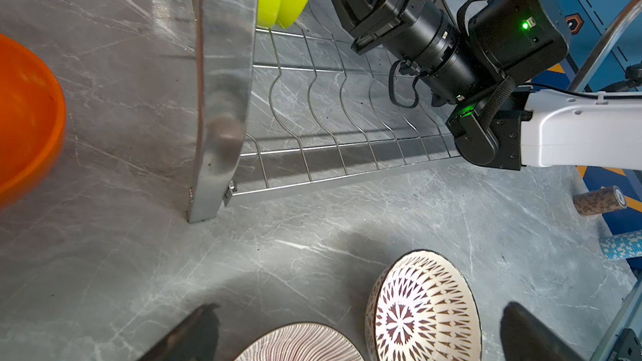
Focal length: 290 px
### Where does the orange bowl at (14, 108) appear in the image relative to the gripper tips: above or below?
Above

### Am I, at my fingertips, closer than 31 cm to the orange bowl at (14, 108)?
Yep

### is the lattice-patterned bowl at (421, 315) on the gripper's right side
Yep

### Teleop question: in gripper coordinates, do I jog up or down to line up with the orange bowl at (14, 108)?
up

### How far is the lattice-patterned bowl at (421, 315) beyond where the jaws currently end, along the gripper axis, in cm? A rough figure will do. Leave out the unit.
13

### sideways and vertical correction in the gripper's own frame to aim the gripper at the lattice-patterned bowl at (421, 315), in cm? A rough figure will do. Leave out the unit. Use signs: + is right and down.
[6, 17]

